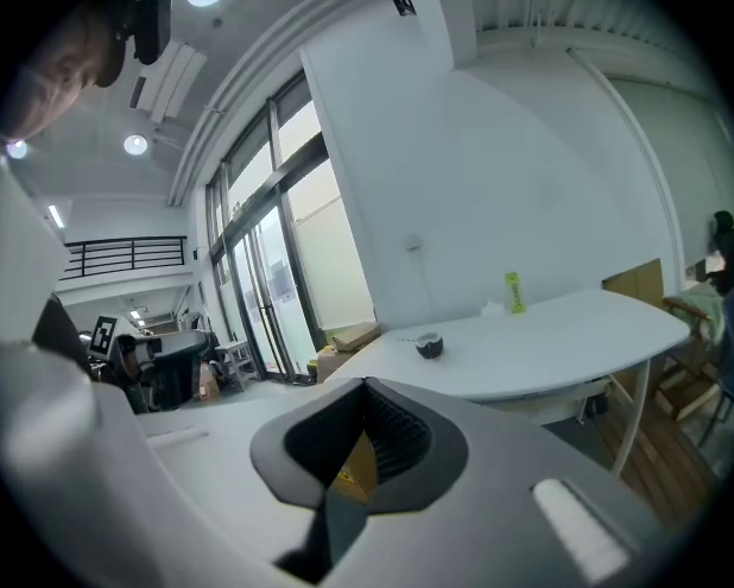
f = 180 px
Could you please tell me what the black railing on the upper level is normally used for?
It is normally used to keep people from falling off the raised level.
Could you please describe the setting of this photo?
An indoor room with white walls and tall windows
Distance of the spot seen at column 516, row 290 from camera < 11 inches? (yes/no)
no
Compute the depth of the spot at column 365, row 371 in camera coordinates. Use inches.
Somewhere near 27 inches.
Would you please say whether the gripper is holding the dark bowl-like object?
No, the dark bowl-like object is resting away from the gripper's jaws.
